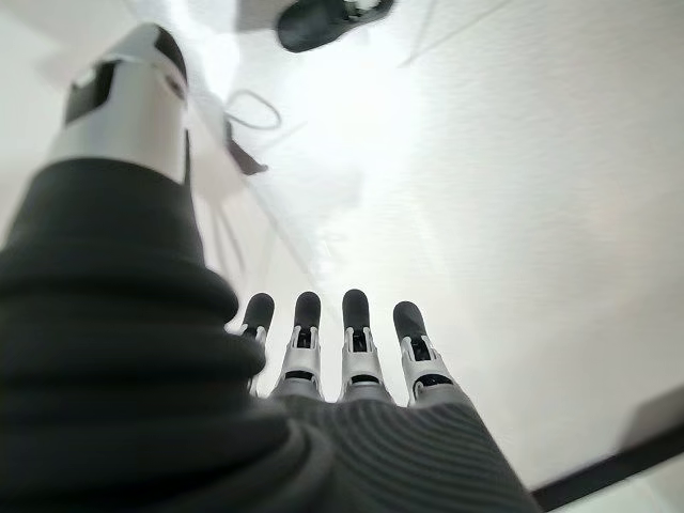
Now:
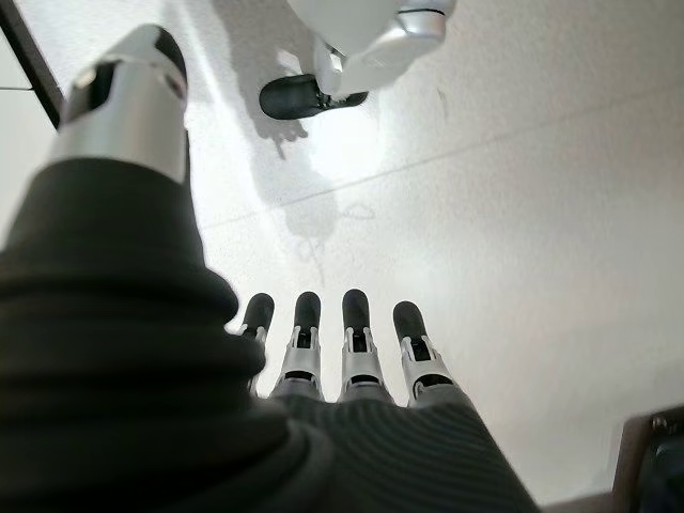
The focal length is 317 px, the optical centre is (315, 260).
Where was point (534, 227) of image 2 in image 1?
out of view
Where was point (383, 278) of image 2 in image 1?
[512, 146]
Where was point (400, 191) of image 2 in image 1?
[525, 22]
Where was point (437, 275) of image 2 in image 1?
[576, 128]
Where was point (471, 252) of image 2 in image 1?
[613, 89]
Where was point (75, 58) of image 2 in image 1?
out of view
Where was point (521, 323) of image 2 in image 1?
[671, 173]
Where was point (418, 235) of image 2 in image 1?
[551, 78]
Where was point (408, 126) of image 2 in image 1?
out of view
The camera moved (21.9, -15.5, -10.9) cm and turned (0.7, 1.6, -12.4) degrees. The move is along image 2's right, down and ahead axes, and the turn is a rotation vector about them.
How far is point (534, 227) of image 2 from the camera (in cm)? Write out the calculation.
Match in image 1: out of view, so can't triangulate
Depth: about 63.4 cm
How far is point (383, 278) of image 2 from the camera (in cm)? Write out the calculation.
Match in image 1: (512, 146)
Lens distortion: small
With the camera's turn undone = (512, 146) rotated by (-0.7, -1.6, 12.4) degrees = (518, 195)
Parallax in x = 518 - 383 = 135 px
Pixels from centre = 518 - 315 = 203 px
Depth = (focal length * move right - pixels from centre * move ahead) / parallax = (317 * 21.9 - 203 * (-10.9)) / 135 = (6942.3 - (-2212.7)) / 135 = 9155 / 135 = 67.8 cm
